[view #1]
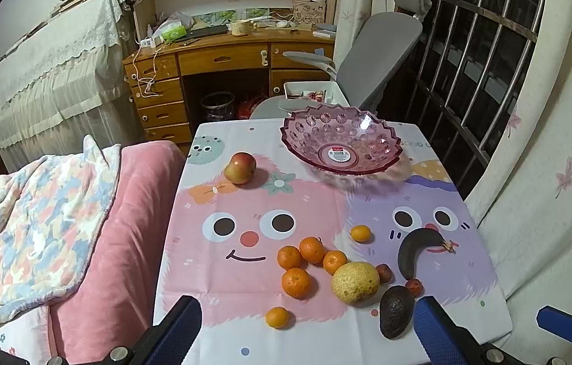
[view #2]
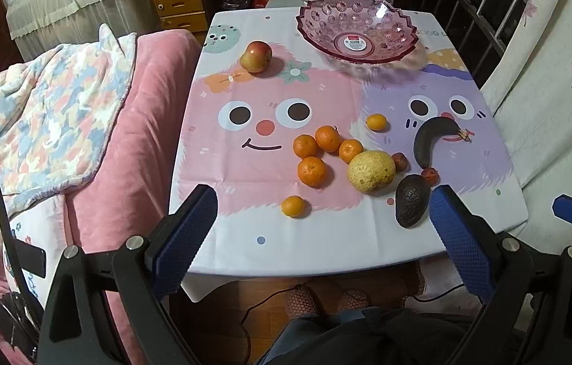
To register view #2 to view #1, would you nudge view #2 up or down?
down
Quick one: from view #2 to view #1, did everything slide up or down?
down
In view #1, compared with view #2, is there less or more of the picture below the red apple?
less
